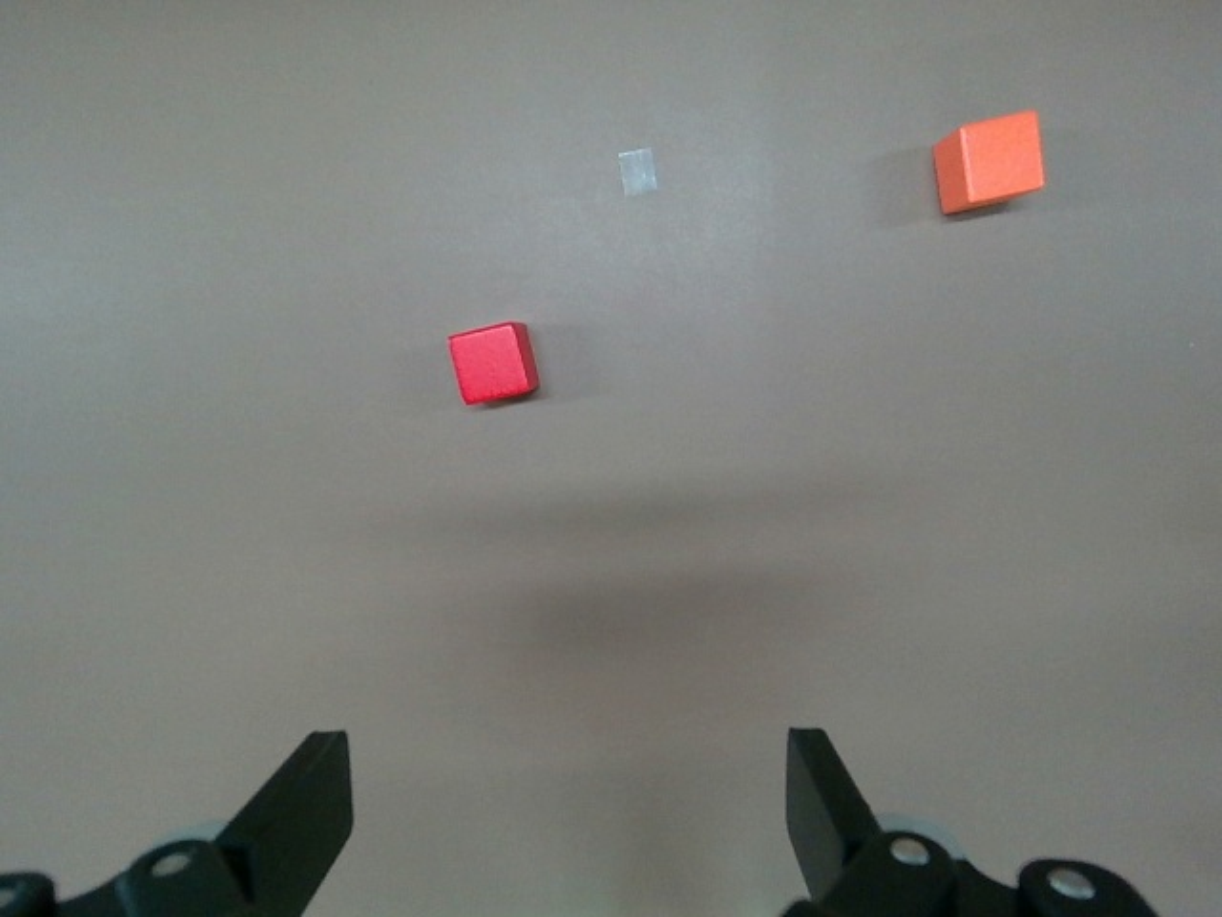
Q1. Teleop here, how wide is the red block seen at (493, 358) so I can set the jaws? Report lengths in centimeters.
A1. 5.4 centimeters.

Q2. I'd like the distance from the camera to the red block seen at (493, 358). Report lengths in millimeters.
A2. 508 millimeters.

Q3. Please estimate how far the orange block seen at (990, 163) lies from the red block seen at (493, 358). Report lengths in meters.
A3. 0.353 meters.

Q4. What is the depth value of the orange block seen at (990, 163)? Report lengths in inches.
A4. 18.9 inches.

